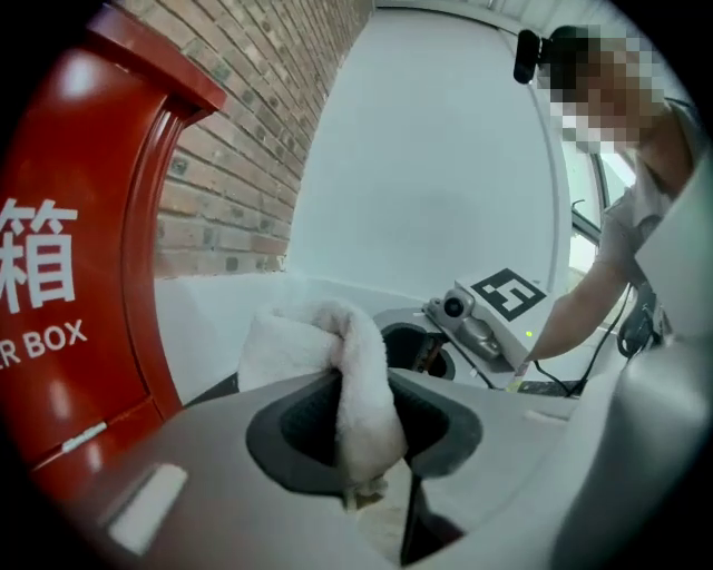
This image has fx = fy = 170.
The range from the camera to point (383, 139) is 52 centimetres.
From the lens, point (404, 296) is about 56 centimetres away.
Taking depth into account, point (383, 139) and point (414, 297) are 61 centimetres apart.
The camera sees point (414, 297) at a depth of 56 centimetres.
